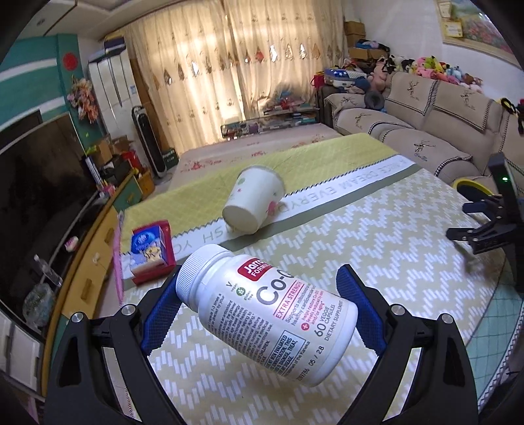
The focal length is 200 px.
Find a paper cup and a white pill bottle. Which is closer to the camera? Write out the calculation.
Paper cup: pixel (259, 188), depth ≈ 26.8 cm
White pill bottle: pixel (290, 325), depth ≈ 7.1 cm
Depths: 7.1 < 26.8
Closer to the camera: white pill bottle
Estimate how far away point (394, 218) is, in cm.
25.0
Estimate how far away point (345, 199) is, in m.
0.30
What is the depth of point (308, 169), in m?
0.38
